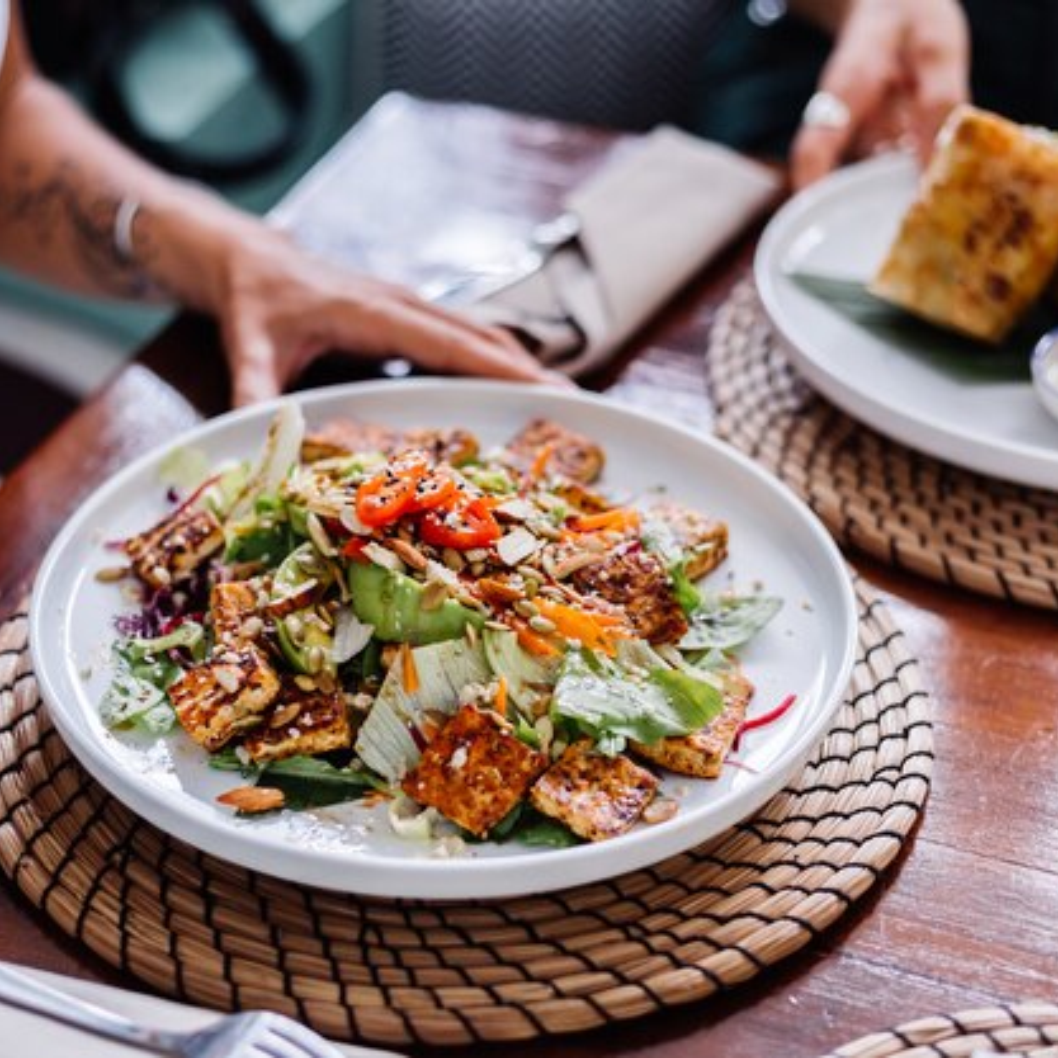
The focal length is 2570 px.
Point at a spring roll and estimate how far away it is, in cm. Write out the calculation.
Pixel: (988, 224)
Opposite edges: (924, 318), (1049, 133)
Span in pixels = sqrt((1049 - 924)^2 + (318 - 133)^2) = 223 px
Real span ≈ 9.6 cm
Depth = focal length * real span / span in pixels = 2570 * 9.6 / 223 = 110.6 cm
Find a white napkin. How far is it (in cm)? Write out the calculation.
Pixel: (630, 247)
Opposite edges: (529, 338), (742, 156)
Span in pixels = sqrt((742 - 529)^2 + (338 - 156)^2) = 280 px
Real span ≈ 12.9 cm
Depth = focal length * real span / span in pixels = 2570 * 12.9 / 280 = 118.4 cm
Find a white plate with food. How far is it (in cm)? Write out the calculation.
Pixel: (442, 640)
Opposite edges: (31, 640), (853, 640)
Span in pixels = 853 - 31 = 822 px
Real span ≈ 28.8 cm
Depth = focal length * real span / span in pixels = 2570 * 28.8 / 822 = 90.0 cm
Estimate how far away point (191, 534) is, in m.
0.953
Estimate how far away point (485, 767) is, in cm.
84.8
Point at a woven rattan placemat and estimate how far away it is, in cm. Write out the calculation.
Pixel: (447, 945)
Opposite edges: (21, 884), (896, 853)
Span in pixels = sqrt((896 - 21)^2 + (884 - 853)^2) = 876 px
Real span ≈ 29.0 cm
Depth = focal length * real span / span in pixels = 2570 * 29.0 / 876 = 85.1 cm
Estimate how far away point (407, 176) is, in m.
1.286
